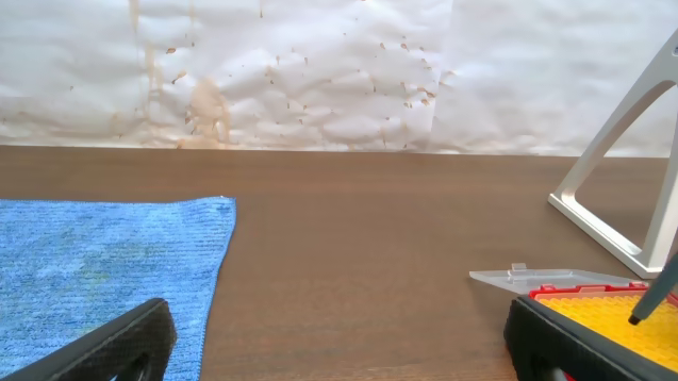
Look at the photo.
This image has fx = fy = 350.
yellow rack visible?
Answer: yes
